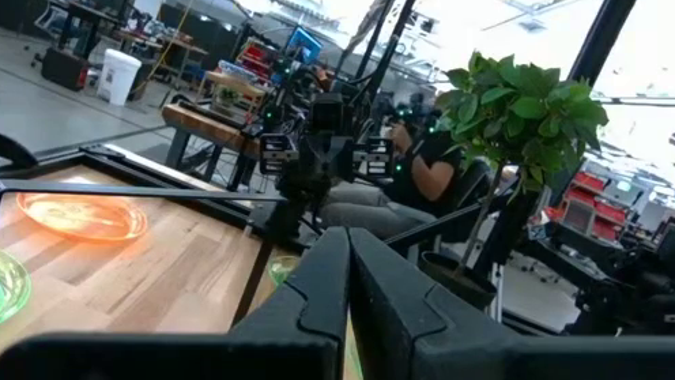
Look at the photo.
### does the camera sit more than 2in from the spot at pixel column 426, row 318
yes

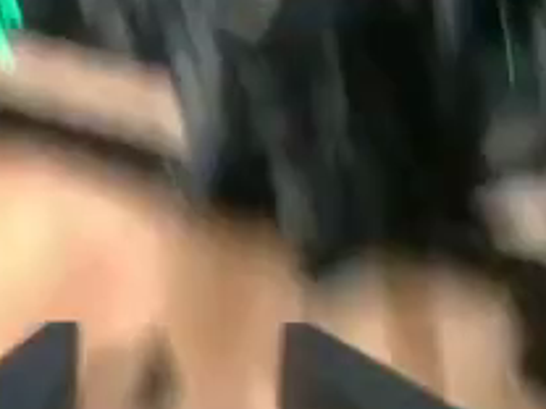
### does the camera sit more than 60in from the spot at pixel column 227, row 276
no

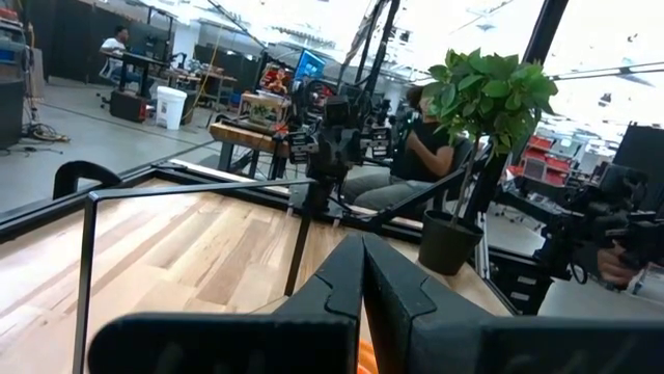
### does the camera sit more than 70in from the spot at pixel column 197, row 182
no

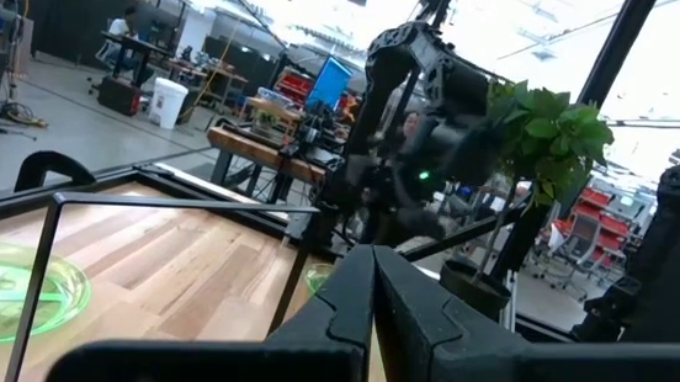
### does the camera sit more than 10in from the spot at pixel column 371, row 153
yes

